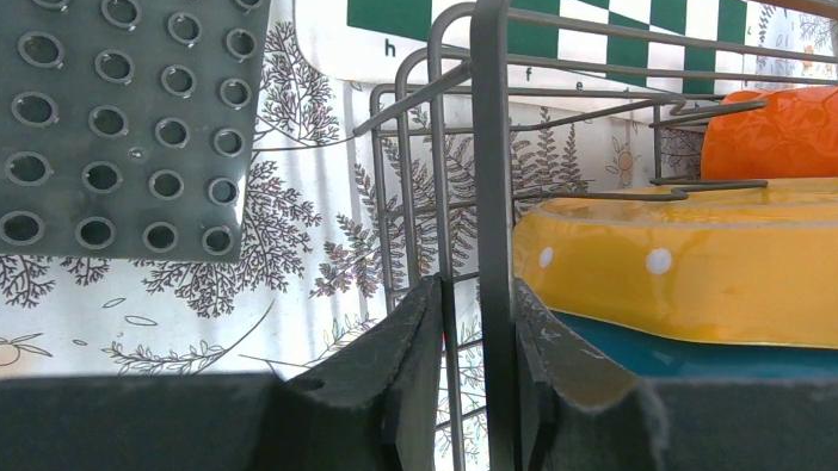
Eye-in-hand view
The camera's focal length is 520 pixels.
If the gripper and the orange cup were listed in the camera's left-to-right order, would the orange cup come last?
Yes
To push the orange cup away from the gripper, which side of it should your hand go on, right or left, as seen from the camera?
Left
